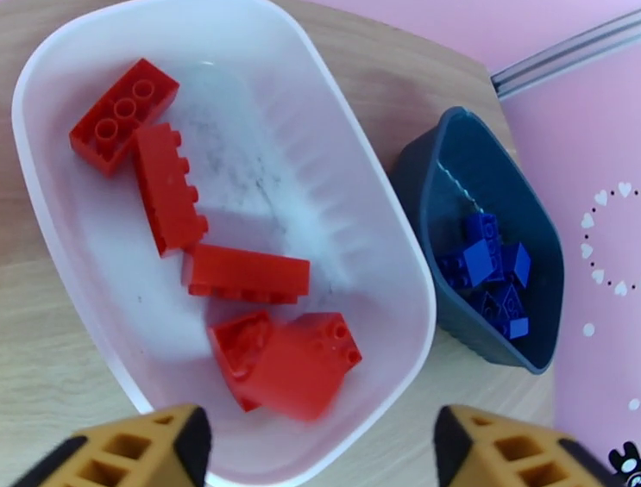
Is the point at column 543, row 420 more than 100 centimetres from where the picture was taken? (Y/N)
N

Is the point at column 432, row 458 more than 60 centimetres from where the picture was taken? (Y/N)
N

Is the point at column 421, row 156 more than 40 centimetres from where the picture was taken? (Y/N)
N

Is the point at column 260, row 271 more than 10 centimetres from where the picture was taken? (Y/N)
Y

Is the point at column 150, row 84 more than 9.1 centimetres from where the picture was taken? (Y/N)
Y

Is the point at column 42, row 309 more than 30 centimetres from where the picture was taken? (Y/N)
N

